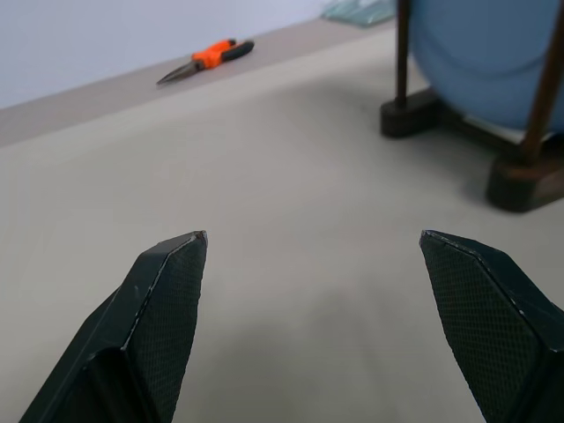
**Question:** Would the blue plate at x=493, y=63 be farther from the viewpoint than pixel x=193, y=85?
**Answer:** No.

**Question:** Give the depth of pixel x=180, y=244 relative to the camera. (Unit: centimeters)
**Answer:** 8.5cm.

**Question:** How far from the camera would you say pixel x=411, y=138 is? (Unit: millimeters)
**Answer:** 232mm.

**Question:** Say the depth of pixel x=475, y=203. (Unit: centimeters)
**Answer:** 17.2cm.

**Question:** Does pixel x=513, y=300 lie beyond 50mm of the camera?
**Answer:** Yes.

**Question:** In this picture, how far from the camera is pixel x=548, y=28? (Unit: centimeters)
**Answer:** 13.5cm.

